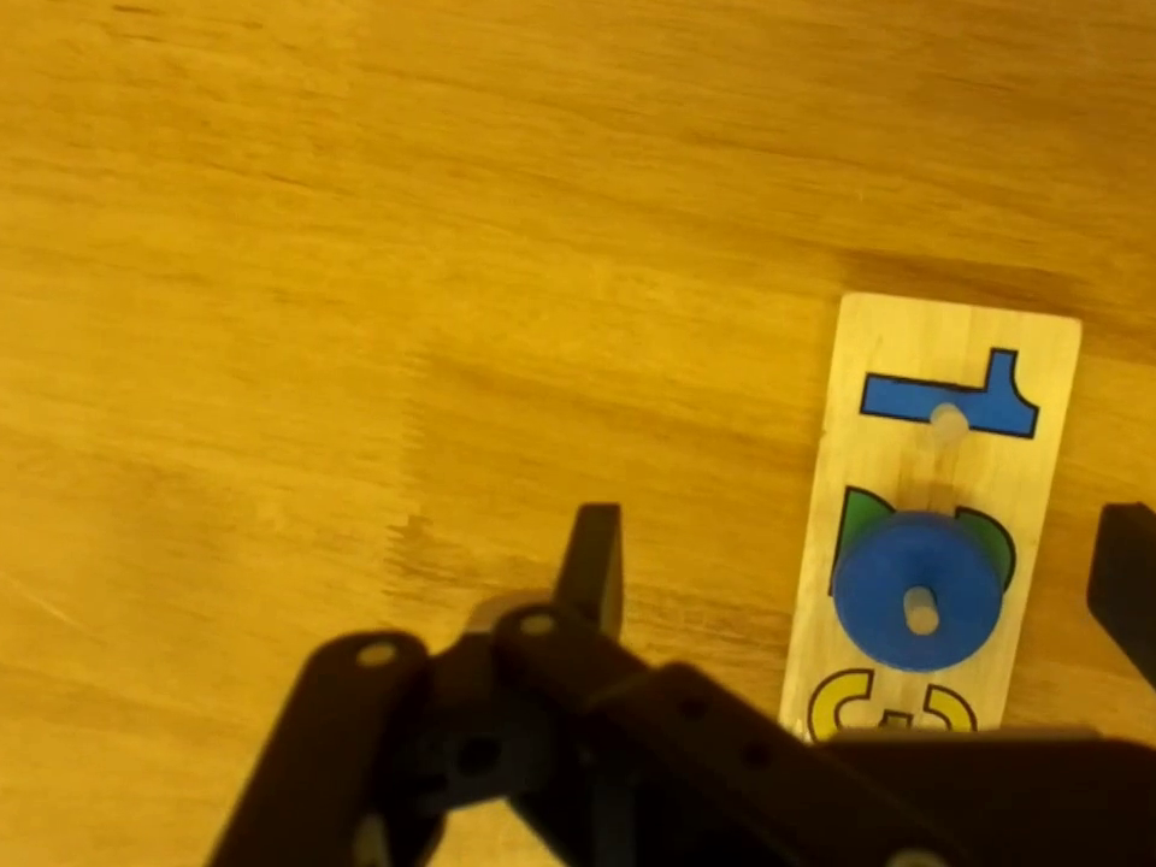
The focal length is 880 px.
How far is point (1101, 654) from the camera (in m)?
0.217
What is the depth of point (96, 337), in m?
0.240
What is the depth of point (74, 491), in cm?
25.2
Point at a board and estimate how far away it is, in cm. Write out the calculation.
Location: (930, 489)
Opposite edges: (810, 510), (1038, 544)
Apparent span = √((1038 - 810)² + (544 - 510)²) = 231 px
Actual span ≈ 5.5 cm
Distance from the camera = focal length × actual span / apparent span = 880 × 5.5 / 231 = 21.0 cm
